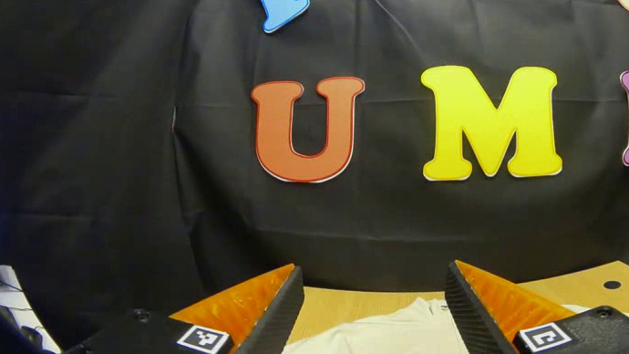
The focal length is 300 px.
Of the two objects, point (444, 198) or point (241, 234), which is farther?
point (241, 234)

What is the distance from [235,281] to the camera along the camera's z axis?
832mm

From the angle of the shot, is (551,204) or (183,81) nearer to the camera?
(551,204)

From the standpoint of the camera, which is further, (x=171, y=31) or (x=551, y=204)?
(x=171, y=31)

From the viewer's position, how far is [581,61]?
46.6 cm

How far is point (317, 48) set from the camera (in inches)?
27.25

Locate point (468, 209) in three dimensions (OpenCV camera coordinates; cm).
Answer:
(34.9, 9.3, 60.3)

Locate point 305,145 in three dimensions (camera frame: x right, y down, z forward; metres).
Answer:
(-0.023, -0.087, 0.720)

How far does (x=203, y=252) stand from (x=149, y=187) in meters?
0.268

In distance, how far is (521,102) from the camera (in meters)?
0.532

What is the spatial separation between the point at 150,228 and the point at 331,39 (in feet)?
2.519

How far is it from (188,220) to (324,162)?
1.518 ft

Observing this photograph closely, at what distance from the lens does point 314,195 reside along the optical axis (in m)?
0.718

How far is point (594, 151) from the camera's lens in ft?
1.551

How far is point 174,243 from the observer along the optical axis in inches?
30.83

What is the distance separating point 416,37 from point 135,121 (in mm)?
793

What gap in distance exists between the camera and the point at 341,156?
0.694m

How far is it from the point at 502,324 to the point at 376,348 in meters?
0.447

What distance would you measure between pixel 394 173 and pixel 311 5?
0.567m

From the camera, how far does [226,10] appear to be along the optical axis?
0.743 metres

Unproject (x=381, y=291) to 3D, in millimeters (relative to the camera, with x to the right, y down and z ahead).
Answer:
(157, 342, 693)
